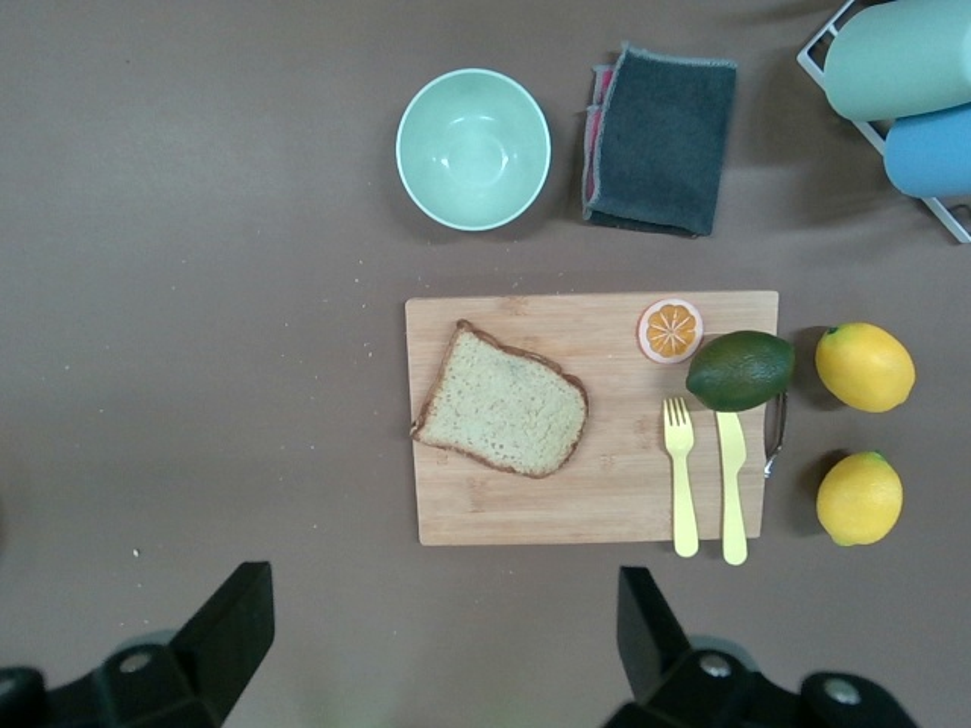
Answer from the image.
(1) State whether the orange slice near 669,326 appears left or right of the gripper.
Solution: right
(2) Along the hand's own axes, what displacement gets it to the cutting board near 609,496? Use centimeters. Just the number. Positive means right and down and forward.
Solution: 12.9, 11.0, 38.5
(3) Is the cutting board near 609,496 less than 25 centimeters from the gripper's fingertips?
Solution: no
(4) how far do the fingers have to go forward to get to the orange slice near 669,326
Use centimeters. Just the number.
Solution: 36.1
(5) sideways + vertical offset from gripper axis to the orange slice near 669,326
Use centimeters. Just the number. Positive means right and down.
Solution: 17.4, -5.3
